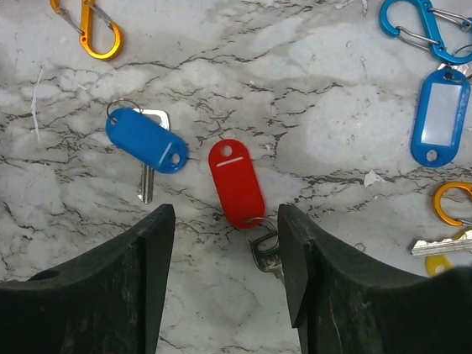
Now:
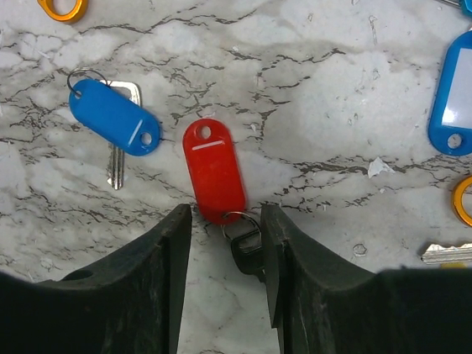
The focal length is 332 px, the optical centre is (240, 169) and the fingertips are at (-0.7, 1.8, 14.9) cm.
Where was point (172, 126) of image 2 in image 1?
[197, 147]
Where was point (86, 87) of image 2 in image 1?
[121, 115]
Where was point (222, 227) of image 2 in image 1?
[244, 232]
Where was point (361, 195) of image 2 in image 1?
[359, 202]
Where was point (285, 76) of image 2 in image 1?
[293, 104]
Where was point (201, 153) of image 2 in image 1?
[224, 169]
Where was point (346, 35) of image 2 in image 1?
[343, 72]
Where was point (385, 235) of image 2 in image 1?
[380, 235]
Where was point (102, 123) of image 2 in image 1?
[135, 145]
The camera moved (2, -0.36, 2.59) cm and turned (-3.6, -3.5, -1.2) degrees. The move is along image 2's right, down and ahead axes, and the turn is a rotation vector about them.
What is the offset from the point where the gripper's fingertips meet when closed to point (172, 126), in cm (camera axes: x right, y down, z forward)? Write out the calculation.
Same point in image 1: (197, 147)
Lens distortion: small
Corrected for the turn = (197, 147) rotated by (3.6, 3.5, 1.2) degrees = (218, 125)
Disparity in x = 218 − 172 = 46 px
Pixels from centre = 218 − 240 = -22 px
Depth = (focal length × move right − pixels from centre × move ahead) / disparity = (332 × 2 − (-22) × 2.59) / 46 = (664 − (-56.98)) / 46 = 720.98 / 46 = 15.7 cm
Right of the camera = (x − centre x) × depth / focal length = (172 − 240) × 15.7 / 332 = -3.2 cm
Down from the camera = (y − centre y) × depth / focal length = (126 − 169) × 15.7 / 332 = -2.0 cm
Offset = (right, down, depth) − fingertips = (-3.2, -2.0, 15.7) − (-0.7, 1.8, 14.9) = (-2.5, -3.8, 0.8) cm
Is that point where the fingertips would close? no
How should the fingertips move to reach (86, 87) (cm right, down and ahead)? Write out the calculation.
Same point in image 1: (121, 115)
Lens distortion: small
Corrected for the turn = (121, 115) rotated by (3.6, 3.5, 1.2) degrees = (143, 92)
Disparity in x = 143 − 86 = 57 px
Pixels from centre = 143 − 240 = -97 px
Depth = (focal length × move right − pixels from centre × move ahead) / disparity = (332 × 2 − (-97) × 2.59) / 57 = (664 − (-251.23)) / 57 = 915.23 / 57 = 16.1 cm
Right of the camera = (x − centre x) × depth / focal length = (86 − 240) × 16.1 / 332 = -7.5 cm
Down from the camera = (y − centre y) × depth / focal length = (87 − 169) × 16.1 / 332 = -4.0 cm
Offset = (right, down, depth) − fingertips = (-7.5, -4.0, 16.1) − (-0.7, 1.8, 14.9) = (-6.8, -5.8, 1.2) cm
Is that point where the fingertips would close? no
